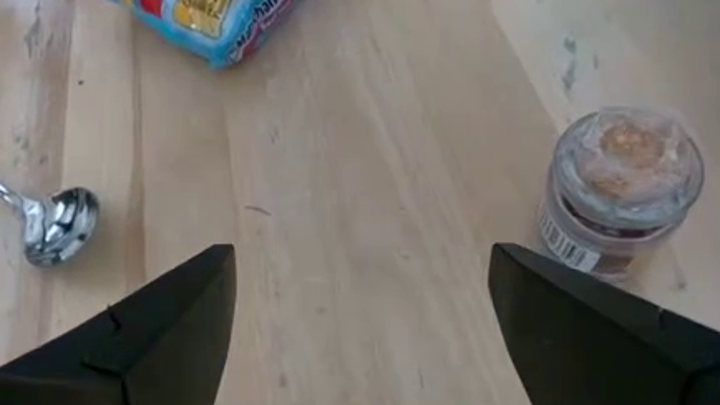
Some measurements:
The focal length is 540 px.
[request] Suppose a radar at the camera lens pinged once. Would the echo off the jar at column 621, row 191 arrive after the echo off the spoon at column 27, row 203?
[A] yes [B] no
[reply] B
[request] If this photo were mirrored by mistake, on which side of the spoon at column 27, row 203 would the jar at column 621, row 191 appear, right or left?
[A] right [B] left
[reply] B
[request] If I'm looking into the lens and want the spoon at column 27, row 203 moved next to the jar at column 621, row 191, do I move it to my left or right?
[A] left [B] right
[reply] A
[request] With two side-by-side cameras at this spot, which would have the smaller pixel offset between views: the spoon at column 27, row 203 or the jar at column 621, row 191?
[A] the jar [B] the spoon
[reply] B
